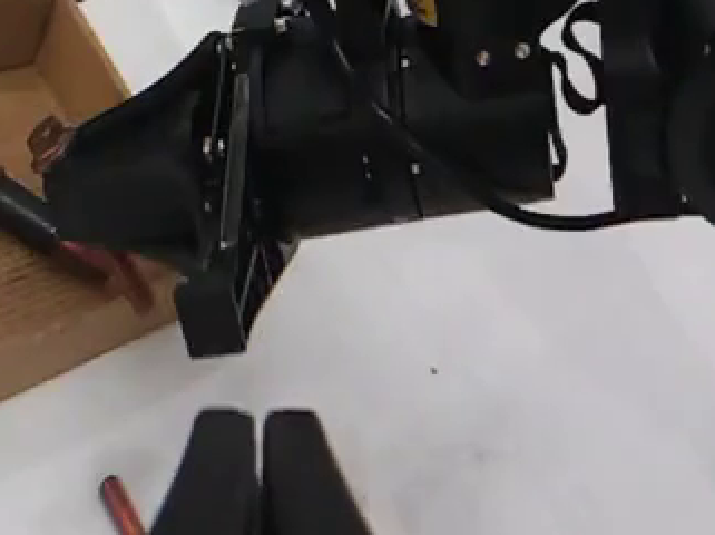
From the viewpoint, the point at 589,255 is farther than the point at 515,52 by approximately 352 mm.
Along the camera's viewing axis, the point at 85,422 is 421 mm out.
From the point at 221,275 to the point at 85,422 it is 176 mm.
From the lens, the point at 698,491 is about 546 mm away.
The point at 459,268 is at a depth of 576 mm.
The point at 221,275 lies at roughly 271 mm from the camera.
